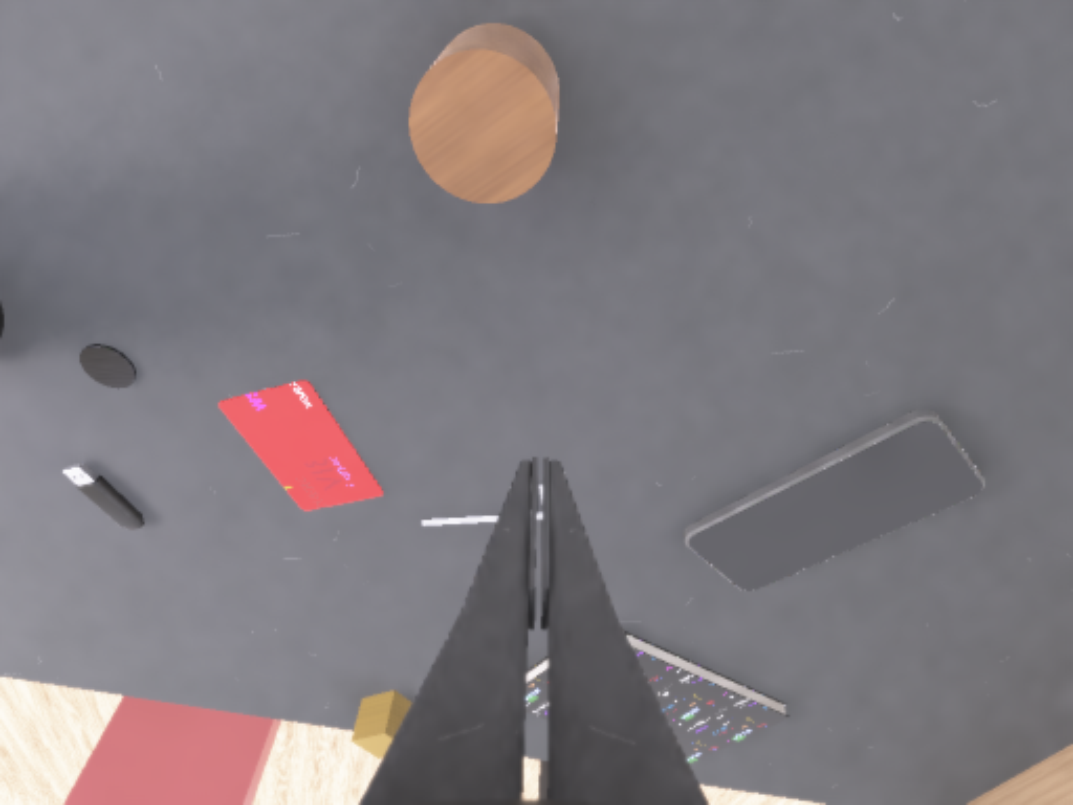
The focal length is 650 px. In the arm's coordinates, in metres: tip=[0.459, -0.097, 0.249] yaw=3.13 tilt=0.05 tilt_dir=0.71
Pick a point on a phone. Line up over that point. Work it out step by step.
Phone: at (839, 502)
Where the gripper would land: (559, 181)
Error right in the image ≈ 0.154 m
Error up in the image ≈ -0.165 m
Image right, in the arm's axes = (cos(yaw), sin(yaw)) = (cos(3.13), sin(3.13)) = (-1.000, 0.012)
Image up, in the arm's axes = (-sin(yaw), cos(yaw)) = (-0.012, -1.000)
Move = error right × image right + error up × image up = 0.154 × (-1.000, 0.012) + (-0.165) × (-0.012, -1.000) = (-0.152, 0.167) m
Goal = tip + move = (0.459, -0.097) + (-0.152, 0.167) = (0.307, 0.070) m
Length of the move = √((-0.152)² + 0.167²) = 0.226 m
Lined up to begin with (within 0.02 m)? 0.226 ≥ 0.02, so no
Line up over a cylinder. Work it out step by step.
Cylinder: at (487, 114)
Where the gripper would land: (559, 181)
Error right in the image ≈ -0.022 m
Error up in the image ≈ 0.036 m
Image right, in the arm's axes = (cos(yaw), sin(yaw)) = (cos(3.13), sin(3.13)) = (-1.000, 0.012)
Image up, in the arm's axes = (-sin(yaw), cos(yaw)) = (-0.012, -1.000)
Move = error right × image right + error up × image up = -0.022 × (-1.000, 0.012) + 0.036 × (-0.012, -1.000) = (0.022, -0.036) m
Goal = tip + move = (0.459, -0.097) + (0.022, -0.036) = (0.481, -0.133) m
Length of the move = √(0.022² + (-0.036)²) = 0.042 m
Lined up to begin with (within 0.02 m)? 0.042 ≥ 0.02, so no
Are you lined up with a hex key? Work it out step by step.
Hex key: at (474, 518)
Where the gripper would land: (559, 181)
Error right in the image ≈ -0.044 m
Error up in the image ≈ -0.198 m
Image right, in the arm's axes = (cos(yaw), sin(yaw)) = (cos(3.13), sin(3.13)) = (-1.000, 0.012)
Image up, in the arm's axes = (-sin(yaw), cos(yaw)) = (-0.012, -1.000)
Move = error right × image right + error up × image up = -0.044 × (-1.000, 0.012) + (-0.198) × (-0.012, -1.000) = (0.046, 0.197) m
Goal = tip + move = (0.459, -0.097) + (0.046, 0.197) = (0.505, 0.100) m
Length of the move = √(0.046² + 0.197²) = 0.202 m
Lined up (within 0.02 m)? 0.202 ≥ 0.02, so no
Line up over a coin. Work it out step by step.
Coin: at (107, 365)
Where the gripper would land: (559, 181)
Error right in the image ≈ -0.220 m
Error up in the image ≈ -0.097 m
Image right, in the arm's axes = (cos(yaw), sin(yaw)) = (cos(3.13), sin(3.13)) = (-1.000, 0.012)
Image up, in the arm's axes = (-sin(yaw), cos(yaw)) = (-0.012, -1.000)
Move = error right × image right + error up × image up = -0.220 × (-1.000, 0.012) + (-0.097) × (-0.012, -1.000) = (0.221, 0.094) m
Goal = tip + move = (0.459, -0.097) + (0.221, 0.094) = (0.680, -0.003) m
Length of the move = √(0.221² + 0.094²) = 0.240 m
Lined up to begin with (within 0.02 m)? 0.240 ≥ 0.02, so no
